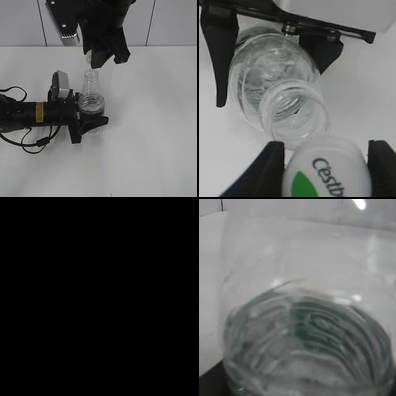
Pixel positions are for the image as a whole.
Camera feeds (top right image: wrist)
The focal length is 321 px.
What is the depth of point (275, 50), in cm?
20.0
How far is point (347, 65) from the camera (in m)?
0.33
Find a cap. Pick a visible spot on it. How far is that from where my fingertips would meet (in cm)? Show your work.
Where the fingertips would meet: at (327, 166), depth ≈ 12.1 cm
Cap: at (328, 183), depth ≈ 10.3 cm
Ahead = object depth - fingertip depth = 10.3 - 12.1 = -1.8 cm
Right of the fingertips ≈ 0.0 cm
Down from the fingertips ≈ 0.2 cm
Total distance = sqrt(ahead^2 + right^2 + down^2) = sqrt((-1.8)^2 + 0.0^2 + 0.2^2) = 1.8 cm
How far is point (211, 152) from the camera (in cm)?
31.5
